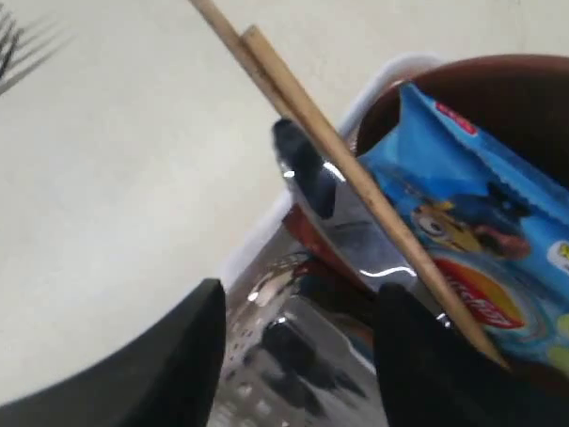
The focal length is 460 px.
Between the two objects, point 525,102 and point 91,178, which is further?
point 91,178

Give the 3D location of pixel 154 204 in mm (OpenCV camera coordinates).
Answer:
(-63, -4, 225)

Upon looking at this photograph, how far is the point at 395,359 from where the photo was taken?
0.104 metres

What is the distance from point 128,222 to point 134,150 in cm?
3.5

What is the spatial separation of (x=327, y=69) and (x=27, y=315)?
187 millimetres

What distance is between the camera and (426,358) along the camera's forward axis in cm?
8.4

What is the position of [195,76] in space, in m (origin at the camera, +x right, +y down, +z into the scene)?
(-0.045, -0.070, 0.235)

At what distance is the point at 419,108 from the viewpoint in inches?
5.44

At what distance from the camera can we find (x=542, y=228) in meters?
0.130

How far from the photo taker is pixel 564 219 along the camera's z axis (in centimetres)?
12.6

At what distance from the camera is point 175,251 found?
0.734ft

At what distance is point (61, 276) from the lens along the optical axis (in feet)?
0.711

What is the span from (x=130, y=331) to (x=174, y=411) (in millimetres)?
145

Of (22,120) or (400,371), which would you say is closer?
(400,371)

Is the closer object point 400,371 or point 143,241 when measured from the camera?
point 400,371

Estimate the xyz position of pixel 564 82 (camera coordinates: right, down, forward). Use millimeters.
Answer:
(70, -33, 115)

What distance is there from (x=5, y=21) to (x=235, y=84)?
115mm

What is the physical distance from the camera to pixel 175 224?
0.225 meters

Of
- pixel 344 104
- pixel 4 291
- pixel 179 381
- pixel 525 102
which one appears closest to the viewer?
pixel 179 381

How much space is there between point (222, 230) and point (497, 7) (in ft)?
0.651

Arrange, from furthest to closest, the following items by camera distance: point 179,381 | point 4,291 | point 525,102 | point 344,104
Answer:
point 344,104, point 4,291, point 525,102, point 179,381

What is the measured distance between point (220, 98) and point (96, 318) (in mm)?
121

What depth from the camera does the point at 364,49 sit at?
0.248 meters
